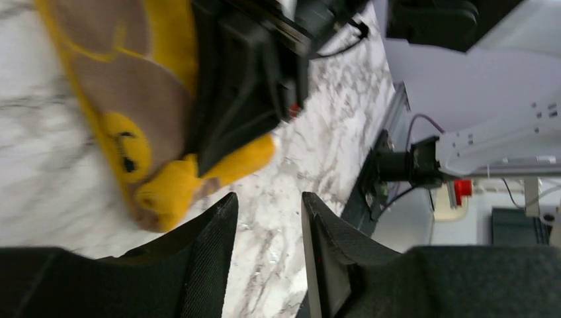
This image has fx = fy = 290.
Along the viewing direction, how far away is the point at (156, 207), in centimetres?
Roughly 19.6 centimetres.

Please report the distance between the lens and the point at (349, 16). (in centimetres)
Roughly 20.1 centimetres.

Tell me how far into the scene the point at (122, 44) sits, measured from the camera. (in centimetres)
Roughly 18.6 centimetres.

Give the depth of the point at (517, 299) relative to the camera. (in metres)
Roughly 0.030 metres.

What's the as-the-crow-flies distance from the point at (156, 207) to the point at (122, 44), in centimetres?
Roughly 11.0 centimetres.

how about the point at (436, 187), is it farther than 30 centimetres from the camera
Yes.

